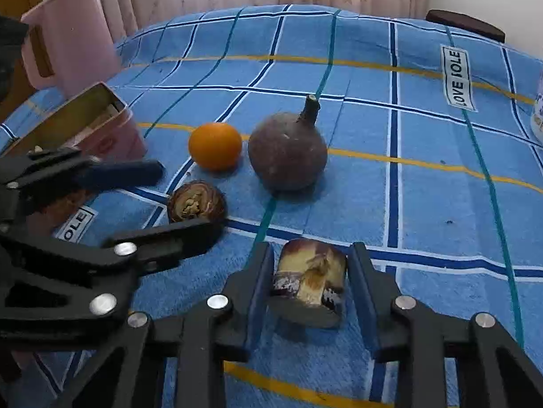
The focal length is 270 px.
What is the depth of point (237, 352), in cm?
6.5
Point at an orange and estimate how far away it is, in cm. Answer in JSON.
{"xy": [215, 143], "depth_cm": 17.8}
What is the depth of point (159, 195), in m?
0.176
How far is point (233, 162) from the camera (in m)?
0.188
